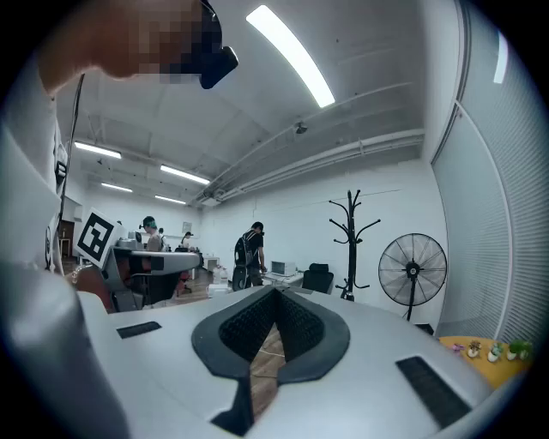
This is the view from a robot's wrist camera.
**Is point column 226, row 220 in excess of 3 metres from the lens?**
Yes.

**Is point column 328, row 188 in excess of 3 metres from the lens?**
No.

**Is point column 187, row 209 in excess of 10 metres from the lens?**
No.

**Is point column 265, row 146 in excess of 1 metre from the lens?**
Yes.

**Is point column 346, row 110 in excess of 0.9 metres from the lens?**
Yes.

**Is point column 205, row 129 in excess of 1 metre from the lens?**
Yes.

